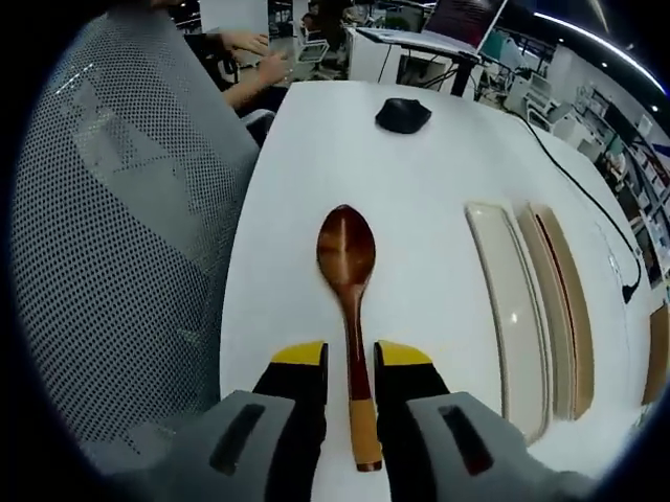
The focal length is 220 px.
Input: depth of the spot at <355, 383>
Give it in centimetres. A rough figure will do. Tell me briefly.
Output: The distance from the camera to the spot at <355, 383> is 11 cm.
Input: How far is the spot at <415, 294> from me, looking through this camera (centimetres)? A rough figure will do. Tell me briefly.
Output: The spot at <415, 294> appears at a camera distance of 15 cm.
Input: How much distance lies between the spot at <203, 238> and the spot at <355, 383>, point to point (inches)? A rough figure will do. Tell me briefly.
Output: distance from the spot at <203, 238> to the spot at <355, 383> is roughly 6 in
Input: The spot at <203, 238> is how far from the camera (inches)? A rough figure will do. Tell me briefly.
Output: In this image, the depth of the spot at <203, 238> is roughly 6 in.
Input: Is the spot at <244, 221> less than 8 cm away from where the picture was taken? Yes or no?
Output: No.
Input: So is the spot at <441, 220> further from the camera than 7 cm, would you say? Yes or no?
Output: Yes.
